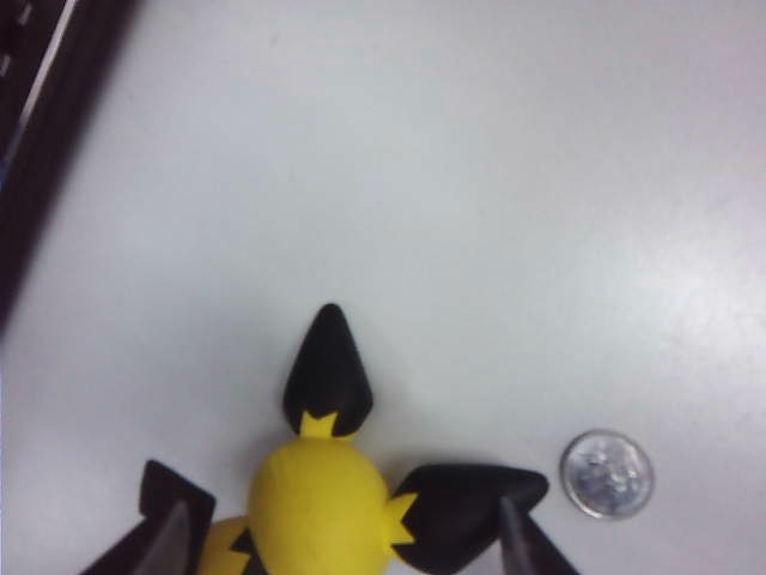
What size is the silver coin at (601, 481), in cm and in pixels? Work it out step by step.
Physical size ≈ 1.8 cm
Edges: (582, 511), (630, 439)
Size in the image = √((630 − 582)² + (511 − 439)²) = 87 px
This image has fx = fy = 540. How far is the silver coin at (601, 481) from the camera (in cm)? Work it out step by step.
Distance = focal length × physical size / size in the image = 540 × 1.8 / 87 = 11.2 cm
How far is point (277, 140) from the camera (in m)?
0.138
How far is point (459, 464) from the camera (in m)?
0.116
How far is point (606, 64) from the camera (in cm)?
12.6
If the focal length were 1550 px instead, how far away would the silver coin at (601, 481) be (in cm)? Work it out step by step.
Distance = focal length × physical size / size in the image = 1550 × 1.8 / 87 = 32.1 cm
